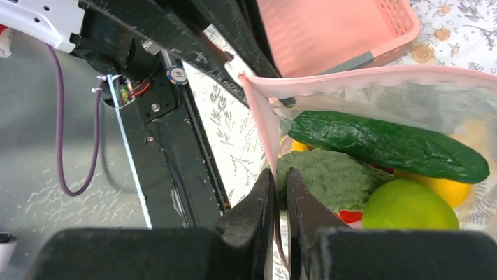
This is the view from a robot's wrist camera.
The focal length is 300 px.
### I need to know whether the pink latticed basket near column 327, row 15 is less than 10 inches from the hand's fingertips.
No.

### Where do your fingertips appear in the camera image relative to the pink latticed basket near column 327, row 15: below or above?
Below.

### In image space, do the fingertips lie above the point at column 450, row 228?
Yes.

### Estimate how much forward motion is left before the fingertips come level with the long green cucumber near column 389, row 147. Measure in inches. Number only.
1.0

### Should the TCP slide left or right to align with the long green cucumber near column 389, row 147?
right

